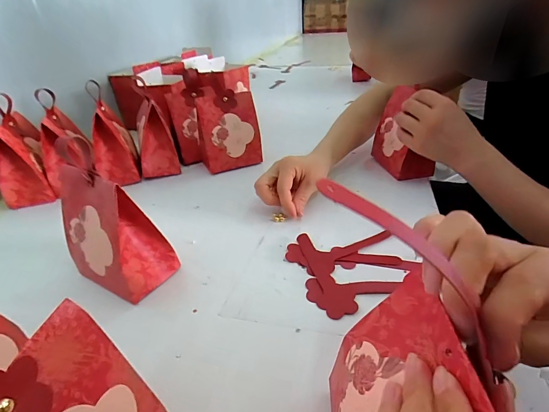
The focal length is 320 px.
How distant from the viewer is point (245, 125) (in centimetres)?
56.8

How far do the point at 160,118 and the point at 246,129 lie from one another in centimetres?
14.6

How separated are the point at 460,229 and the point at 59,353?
20.9 centimetres

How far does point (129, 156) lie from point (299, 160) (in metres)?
0.295

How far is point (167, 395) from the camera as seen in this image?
25.4 centimetres

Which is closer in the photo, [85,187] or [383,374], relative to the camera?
[383,374]

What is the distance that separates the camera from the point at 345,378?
19.7cm

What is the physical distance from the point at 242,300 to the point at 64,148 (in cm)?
40.3

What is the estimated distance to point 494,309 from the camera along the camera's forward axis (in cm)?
13.5

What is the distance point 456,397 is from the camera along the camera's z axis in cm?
12.2

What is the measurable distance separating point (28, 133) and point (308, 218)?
0.478 meters

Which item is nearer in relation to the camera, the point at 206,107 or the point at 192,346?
the point at 192,346

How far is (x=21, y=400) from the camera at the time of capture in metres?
0.142

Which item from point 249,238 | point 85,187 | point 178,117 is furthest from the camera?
point 178,117

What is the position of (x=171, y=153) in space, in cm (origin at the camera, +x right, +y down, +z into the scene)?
(-18.3, -9.3, 57.5)

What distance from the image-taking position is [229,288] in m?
0.347

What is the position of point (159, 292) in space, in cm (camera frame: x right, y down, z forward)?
(-12.3, 9.3, 34.8)

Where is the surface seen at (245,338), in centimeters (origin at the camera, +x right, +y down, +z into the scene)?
(-2.6, 12.1, 29.4)

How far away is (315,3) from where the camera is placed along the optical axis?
2471 mm

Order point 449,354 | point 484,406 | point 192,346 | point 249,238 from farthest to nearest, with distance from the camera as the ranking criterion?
point 249,238
point 192,346
point 449,354
point 484,406

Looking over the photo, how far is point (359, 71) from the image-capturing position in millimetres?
1107

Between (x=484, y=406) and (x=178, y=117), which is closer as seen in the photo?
(x=484, y=406)

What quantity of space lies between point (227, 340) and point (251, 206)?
0.238 m
